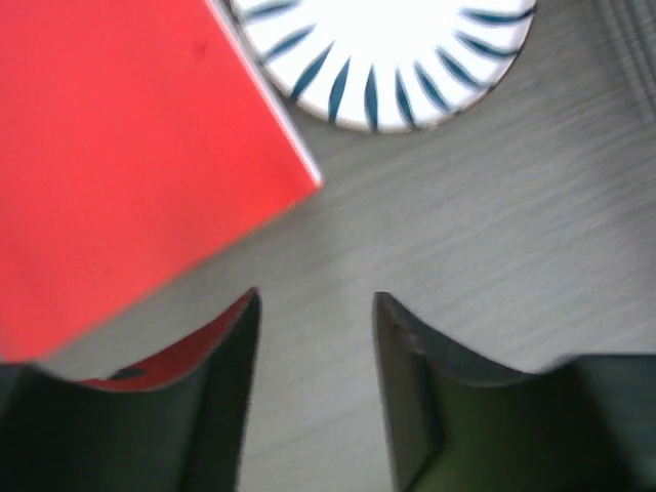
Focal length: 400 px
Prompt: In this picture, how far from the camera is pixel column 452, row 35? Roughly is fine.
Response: Approx. 27 cm

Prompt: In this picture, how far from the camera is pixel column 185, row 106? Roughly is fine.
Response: Approx. 26 cm

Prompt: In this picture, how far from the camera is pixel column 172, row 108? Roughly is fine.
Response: Approx. 26 cm

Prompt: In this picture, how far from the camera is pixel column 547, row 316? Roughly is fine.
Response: Approx. 29 cm

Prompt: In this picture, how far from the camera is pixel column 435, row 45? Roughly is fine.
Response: Approx. 27 cm

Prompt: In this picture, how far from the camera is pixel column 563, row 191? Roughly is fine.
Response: Approx. 29 cm

